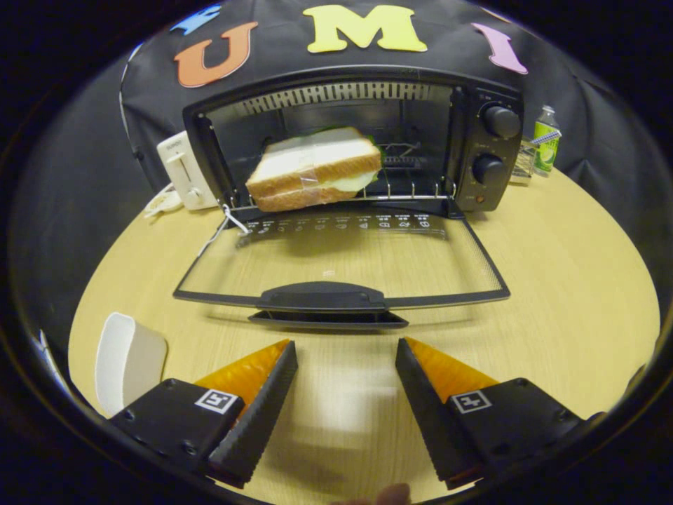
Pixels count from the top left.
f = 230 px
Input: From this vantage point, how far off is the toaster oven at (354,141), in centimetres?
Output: 18.6 cm.
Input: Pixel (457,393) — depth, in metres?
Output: 0.069 m.
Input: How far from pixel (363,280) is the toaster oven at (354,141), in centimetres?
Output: 14.6 cm.
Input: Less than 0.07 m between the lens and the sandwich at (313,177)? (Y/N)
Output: N.
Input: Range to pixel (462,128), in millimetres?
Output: 153 mm.
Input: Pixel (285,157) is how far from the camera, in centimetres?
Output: 18.9 cm.
